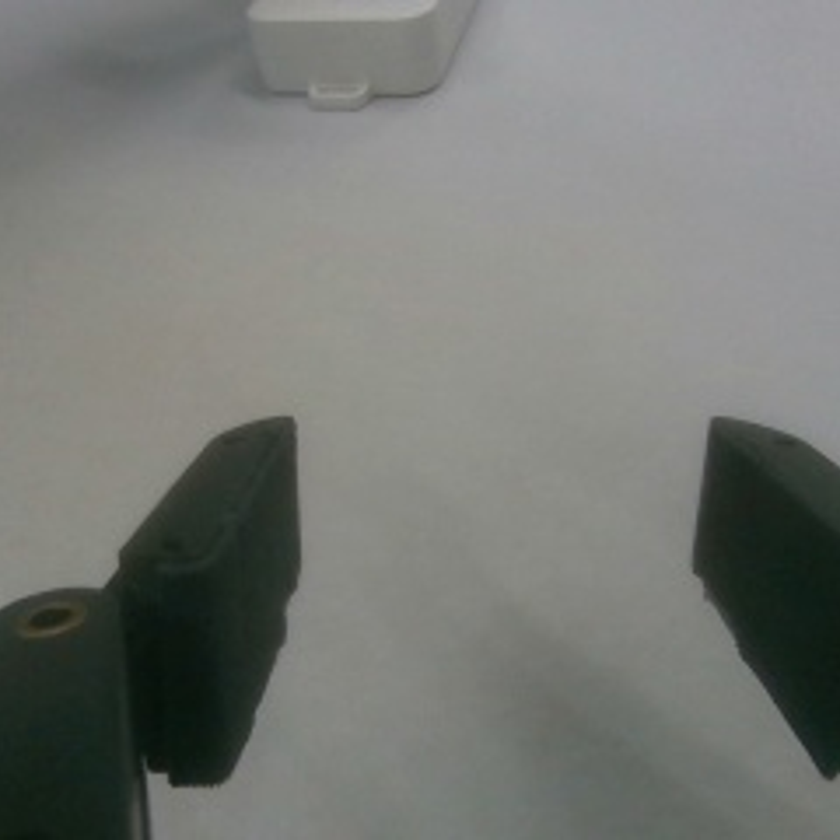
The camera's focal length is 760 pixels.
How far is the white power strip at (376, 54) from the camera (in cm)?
27.5
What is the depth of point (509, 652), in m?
0.143
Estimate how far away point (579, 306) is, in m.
0.200
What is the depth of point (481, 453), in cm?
17.3
